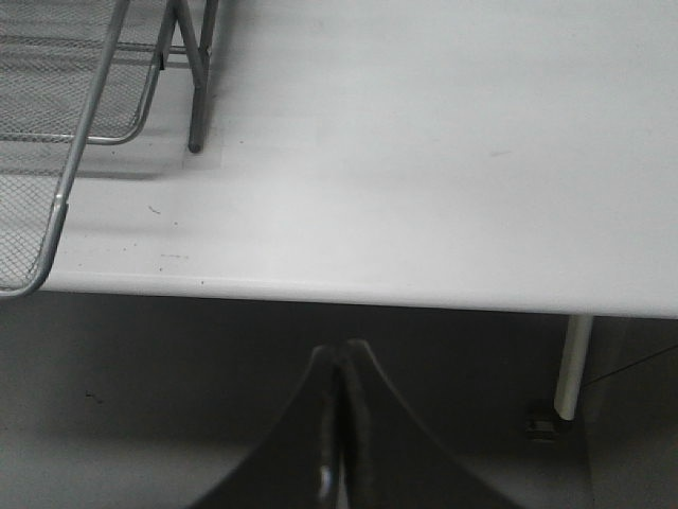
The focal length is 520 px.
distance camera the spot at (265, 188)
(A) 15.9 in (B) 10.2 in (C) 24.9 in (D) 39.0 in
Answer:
(A) 15.9 in
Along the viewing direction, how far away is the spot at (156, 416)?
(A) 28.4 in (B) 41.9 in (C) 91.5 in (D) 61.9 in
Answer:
(B) 41.9 in
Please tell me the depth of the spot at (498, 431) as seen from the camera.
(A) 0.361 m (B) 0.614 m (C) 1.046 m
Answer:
(C) 1.046 m
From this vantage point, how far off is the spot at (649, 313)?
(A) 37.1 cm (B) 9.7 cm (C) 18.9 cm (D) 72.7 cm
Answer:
(A) 37.1 cm
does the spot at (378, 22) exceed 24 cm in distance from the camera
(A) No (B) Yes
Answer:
(B) Yes
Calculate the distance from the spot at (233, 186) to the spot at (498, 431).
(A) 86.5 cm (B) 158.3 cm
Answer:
(A) 86.5 cm
